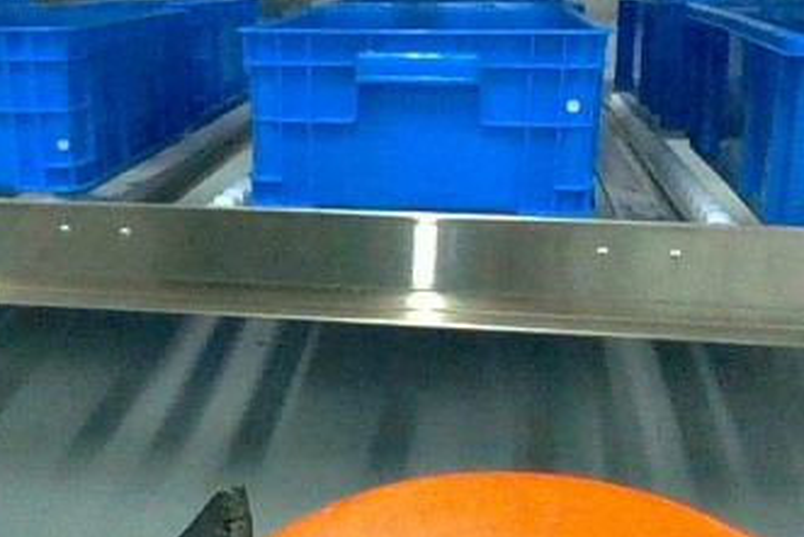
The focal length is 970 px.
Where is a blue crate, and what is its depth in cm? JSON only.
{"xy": [416, 100], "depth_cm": 82.6}
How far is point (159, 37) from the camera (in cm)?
119.3
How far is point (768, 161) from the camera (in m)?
0.808
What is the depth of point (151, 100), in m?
1.173
